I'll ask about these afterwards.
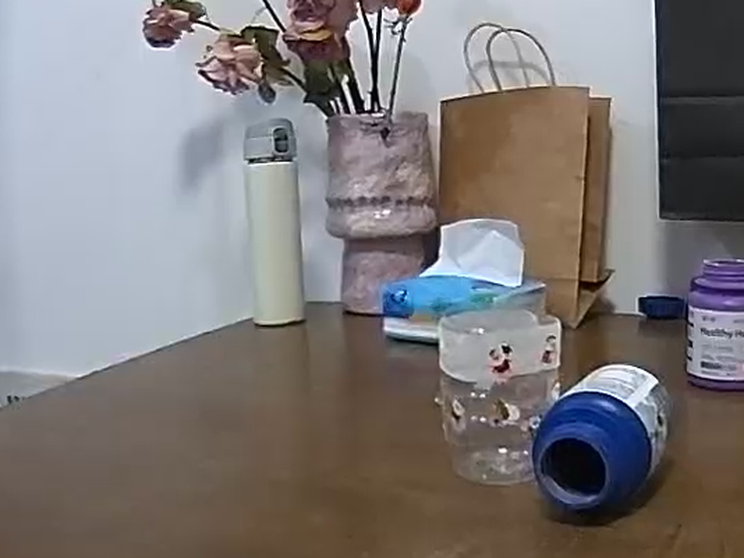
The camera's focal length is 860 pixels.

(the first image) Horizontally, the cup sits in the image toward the right.
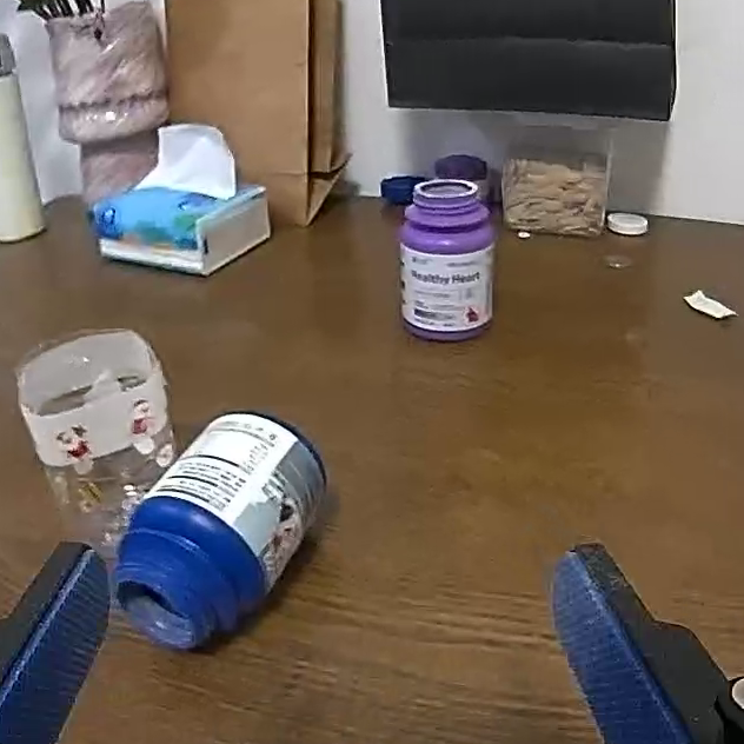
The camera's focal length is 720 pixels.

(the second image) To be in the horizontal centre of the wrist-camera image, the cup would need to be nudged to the right.
